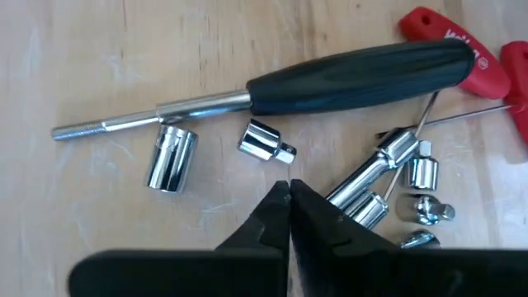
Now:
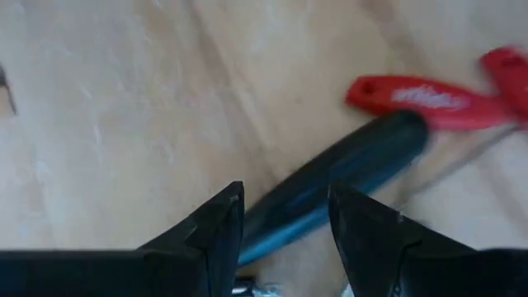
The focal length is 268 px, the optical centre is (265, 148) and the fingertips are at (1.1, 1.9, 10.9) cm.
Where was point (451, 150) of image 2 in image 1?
[459, 106]
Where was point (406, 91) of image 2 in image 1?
[453, 35]
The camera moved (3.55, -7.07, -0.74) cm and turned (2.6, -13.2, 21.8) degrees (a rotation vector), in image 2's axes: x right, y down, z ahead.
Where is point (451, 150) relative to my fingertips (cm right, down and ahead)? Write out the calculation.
Same point in image 1: (459, 106)
Lens distortion: small
Without the rotation = (459, 106) rotated by (-2.6, 13.2, -21.8) degrees = (532, 14)
Parallax in y = 14 - 150 = -136 px
Pixels from centre = 14 - 148 = -134 px
Depth = (focal length * move down - pixels from centre * move ahead) / parallax = (268 * (-7.07) - (-134) * (-0.74)) / (-136) = (-1894.76 - 99.16) / (-136) = -1993.92 / (-136) = 14.7 cm
Right of the camera: about 10.4 cm
Down from the camera: about 0.1 cm
Offset = (right, down, depth) - fingertips = (10.4, 0.1, 14.7) - (1.1, 1.9, 10.9) = (9.3, -1.8, 3.8) cm
Is that point where the fingertips would close? no
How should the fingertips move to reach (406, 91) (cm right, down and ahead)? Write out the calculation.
Same point in image 1: (453, 35)
Lens distortion: small
Without the rotation = (453, 35) rotated by (-2.6, 13.2, -21.8) degrees = (487, -55)
Parallax in y = -55 - 91 = -146 px
Pixels from centre = -55 - 148 = -203 px
Depth = (focal length * move down - pixels from centre * move ahead) / parallax = (268 * (-7.07) - (-203) * (-0.74)) / (-146) = (-1894.76 - 150.22) / (-146) = -2044.98 / (-146) = 14.0 cm
Right of the camera = (x - centre x) * depth / focal length = (406 - 265) * 14.0 / 268 = 7.4 cm
Down from the camera = (y - centre y) * depth / focal length = (91 - 148) * 14.0 / 268 = -3.0 cm
Offset = (right, down, depth) - fingertips = (7.4, -3.0, 14.0) - (1.1, 1.9, 10.9) = (6.3, -4.9, 3.1) cm
Is that point where the fingertips would close? no
